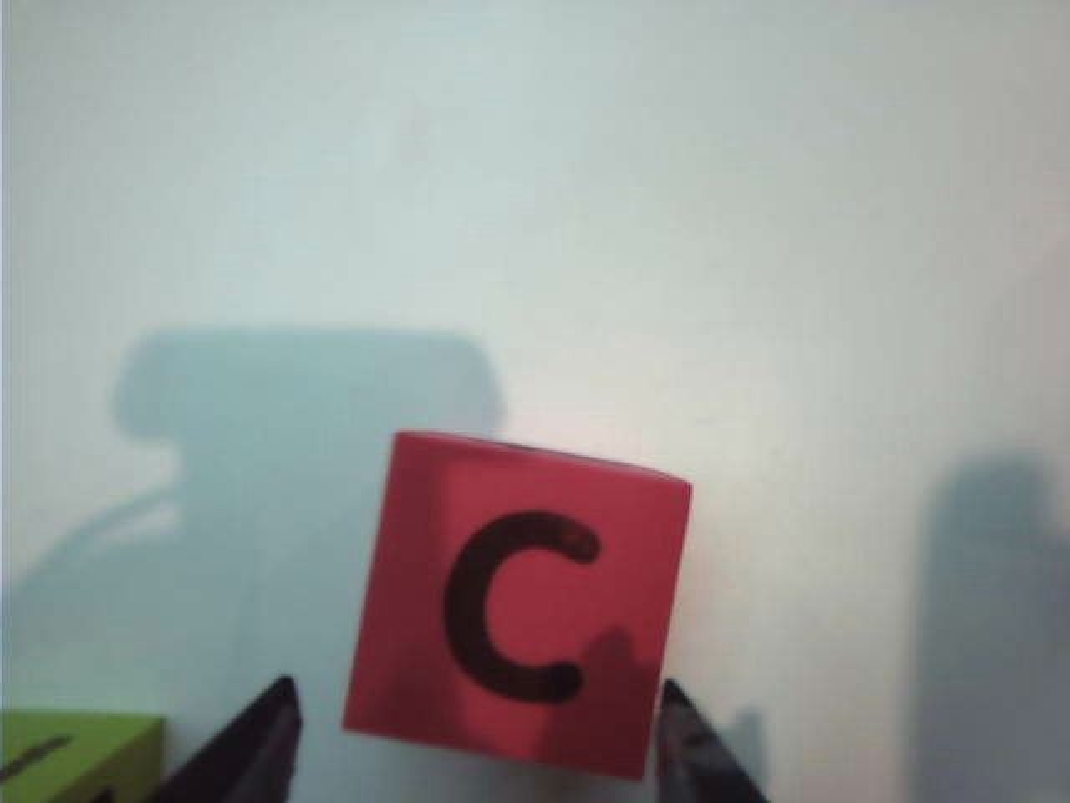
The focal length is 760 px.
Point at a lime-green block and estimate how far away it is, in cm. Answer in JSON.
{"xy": [64, 756], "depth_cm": 14.7}
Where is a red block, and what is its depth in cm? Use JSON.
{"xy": [522, 586], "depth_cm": 12.3}
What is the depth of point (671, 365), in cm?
17.4
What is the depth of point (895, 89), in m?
0.174
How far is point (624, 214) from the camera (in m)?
0.174
